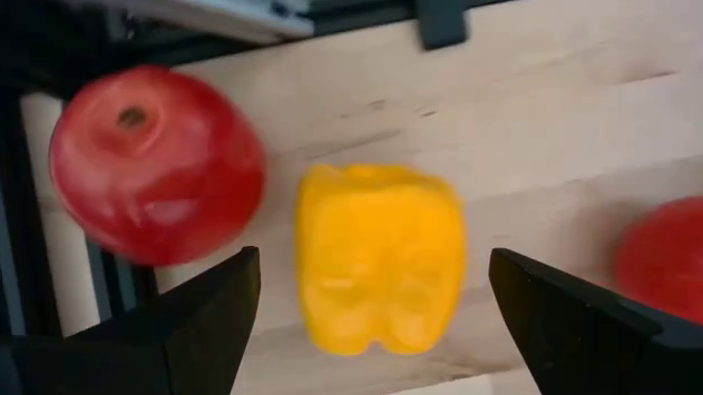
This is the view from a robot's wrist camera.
Q1. what is distance between point column 361, row 50 and the black frame rail at column 128, row 42
In cm, please.
A1. 13.0 cm.

Q2. what is distance between point column 341, row 142 and the red apple at column 155, row 164
In cm, please.
A2. 9.6 cm.

Q3. what is distance between the yellow pepper at column 378, row 258 and point column 150, row 46
In cm, please.
A3. 17.4 cm.

Q4. what is distance between point column 612, row 367 and point column 295, row 25
In cm, please.
A4. 19.4 cm.

Q5. what is distance between point column 341, row 136 and point column 553, row 205
In cm, please.
A5. 12.2 cm.

Q6. For this photo, is the black frame rail at column 128, row 42 or the red apple at column 155, row 164 closer to the camera?
A6. The red apple.

Q7. Where along the depth axis is point column 612, row 367, counting from the camera, in cm?
A7. 6.5 cm.

